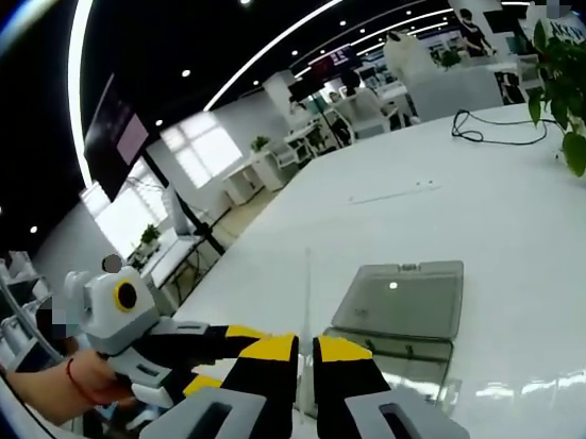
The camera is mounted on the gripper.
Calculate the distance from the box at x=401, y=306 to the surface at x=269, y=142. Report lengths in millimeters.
4055
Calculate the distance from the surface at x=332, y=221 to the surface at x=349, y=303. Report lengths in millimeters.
304
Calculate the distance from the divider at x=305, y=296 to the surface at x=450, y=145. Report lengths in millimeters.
615
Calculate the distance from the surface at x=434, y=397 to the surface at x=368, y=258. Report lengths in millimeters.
269
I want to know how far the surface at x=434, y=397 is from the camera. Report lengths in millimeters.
141
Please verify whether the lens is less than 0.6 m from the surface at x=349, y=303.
Yep.
